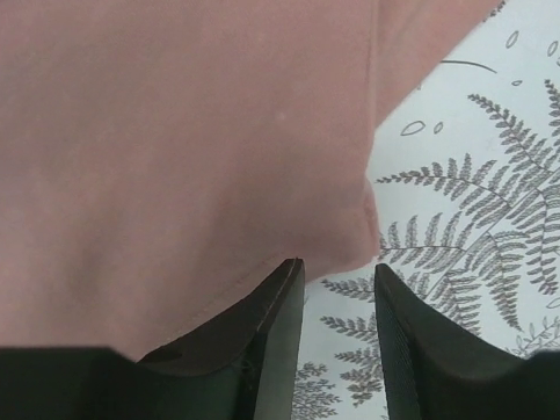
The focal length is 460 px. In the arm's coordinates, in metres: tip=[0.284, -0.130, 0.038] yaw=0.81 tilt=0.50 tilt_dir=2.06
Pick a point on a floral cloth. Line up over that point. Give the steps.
Floral cloth: at (546, 173)
Spot straight below the gripper: (327, 243)
Offset right in the image ~ 0.086 m
Offset up in the image ~ 0.021 m
Image right, in the arm's axes = (cos(yaw), sin(yaw)) = (cos(0.81), sin(0.81)) = (0.689, 0.724)
Image up, in the arm's axes = (-sin(yaw), cos(yaw)) = (-0.724, 0.689)
Move = offset right * image right + offset up * image up = 0.086 * (0.689, 0.724) + 0.021 * (-0.724, 0.689) = (0.044, 0.077) m
Target = tip + move = (0.284, -0.130) + (0.044, 0.077) = (0.328, -0.053) m
Distance to move = sqrt(0.044**2 + 0.077**2) = 0.089 m
Already lined up (within 0.02 m)? 0.089 >= 0.02, so no
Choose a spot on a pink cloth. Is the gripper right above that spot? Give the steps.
Pink cloth: at (188, 89)
Spot straight below the gripper: (327, 243)
Offset right in the image ~ -0.041 m
Offset up in the image ~ 0.058 m
Image right, in the arm's axes = (cos(yaw), sin(yaw)) = (cos(0.81), sin(0.81)) = (0.689, 0.724)
Image up, in the arm's axes = (-sin(yaw), cos(yaw)) = (-0.724, 0.689)
Move = offset right * image right + offset up * image up = -0.041 * (0.689, 0.724) + 0.058 * (-0.724, 0.689) = (-0.070, 0.010) m
Target = tip + move = (0.284, -0.130) + (-0.070, 0.010) = (0.214, -0.120) m
Distance to move = sqrt((-0.070)**2 + 0.010**2) = 0.071 m
Lined up (within 0.02 m)? 0.071 >= 0.02, so no
